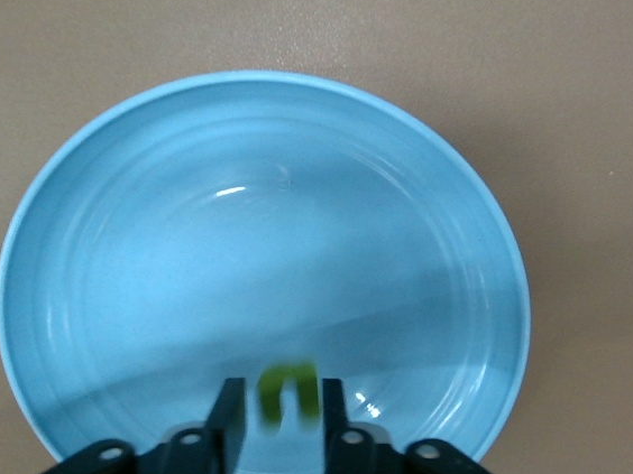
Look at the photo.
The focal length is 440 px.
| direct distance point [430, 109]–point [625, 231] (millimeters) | 97 |
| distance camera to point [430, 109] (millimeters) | 165 |
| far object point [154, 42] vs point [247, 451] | point [247, 451] |
